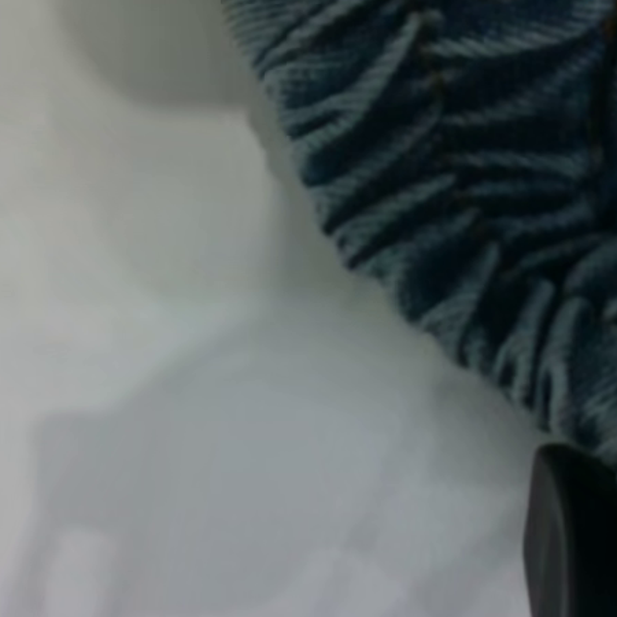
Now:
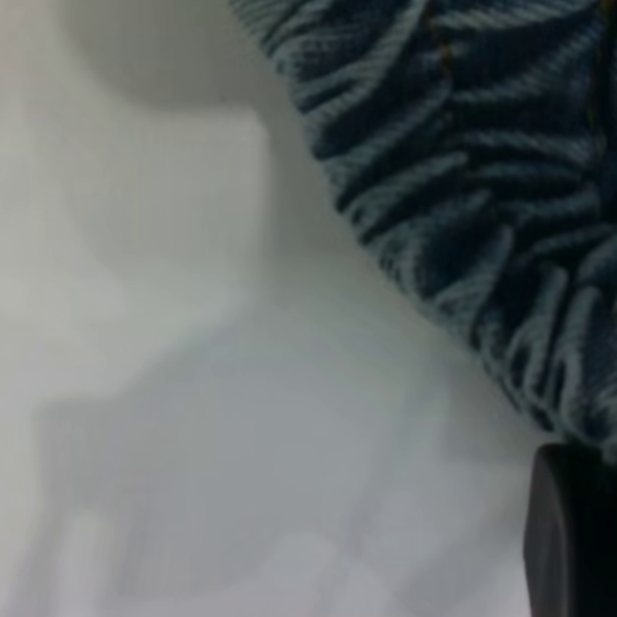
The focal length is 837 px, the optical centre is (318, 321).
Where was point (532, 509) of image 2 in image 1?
on the gripper
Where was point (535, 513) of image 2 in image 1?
on the gripper
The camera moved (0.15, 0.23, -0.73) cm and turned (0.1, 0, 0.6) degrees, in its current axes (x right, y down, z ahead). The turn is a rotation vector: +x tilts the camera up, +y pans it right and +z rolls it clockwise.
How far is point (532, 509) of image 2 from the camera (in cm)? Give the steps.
Match in image 1: it moves with the camera, so can't triangulate
Depth by eye ≈ 12.8 cm
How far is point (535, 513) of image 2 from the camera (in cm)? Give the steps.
Match in image 1: it moves with the camera, so can't triangulate
Depth by eye ≈ 12.5 cm
